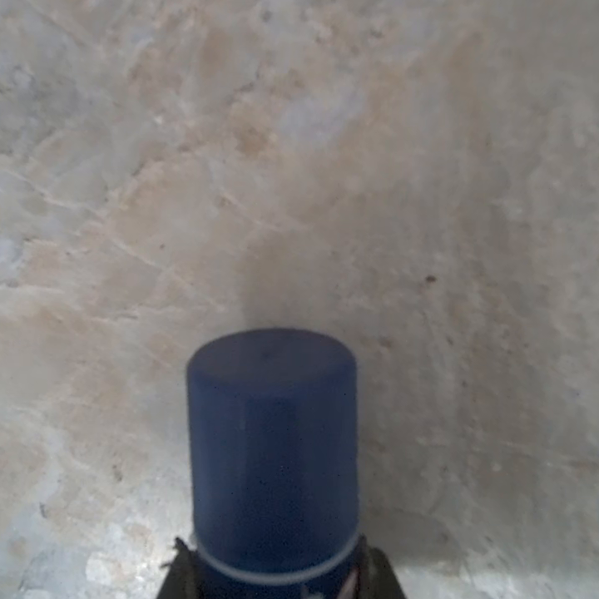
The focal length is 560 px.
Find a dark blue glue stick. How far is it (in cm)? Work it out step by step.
Position in the image: (272, 383)
Edges: (195, 529), (357, 526)
Size in the image = √((357 - 195)² + (529 - 526)²) = 162 px
True size ≈ 2.2 cm
Distance from the camera = focal length · true size / size in the image = 560 · 2.2 / 162 = 7.6 cm
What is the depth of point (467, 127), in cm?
8.6
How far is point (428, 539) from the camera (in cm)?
9.8
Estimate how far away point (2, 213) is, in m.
0.10
